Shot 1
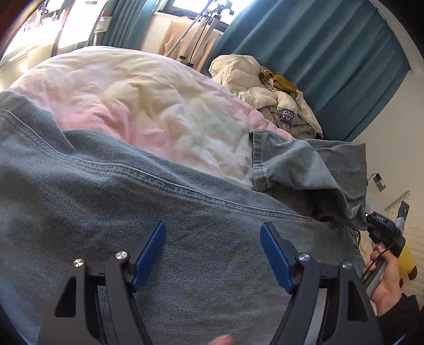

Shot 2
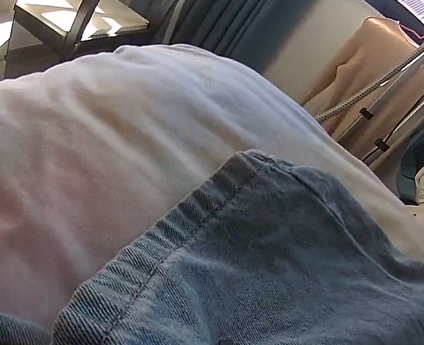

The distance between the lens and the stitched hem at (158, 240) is 5.4 inches.
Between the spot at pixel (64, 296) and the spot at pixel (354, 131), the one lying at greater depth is the spot at pixel (354, 131).
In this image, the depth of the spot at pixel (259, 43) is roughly 52.1 inches.
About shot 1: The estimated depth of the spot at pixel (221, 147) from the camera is 10.1 inches.
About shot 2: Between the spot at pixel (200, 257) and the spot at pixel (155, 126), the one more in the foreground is the spot at pixel (200, 257).
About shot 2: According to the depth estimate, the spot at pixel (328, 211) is 7.7 inches from the camera.
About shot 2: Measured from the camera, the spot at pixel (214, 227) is 6.2 inches away.
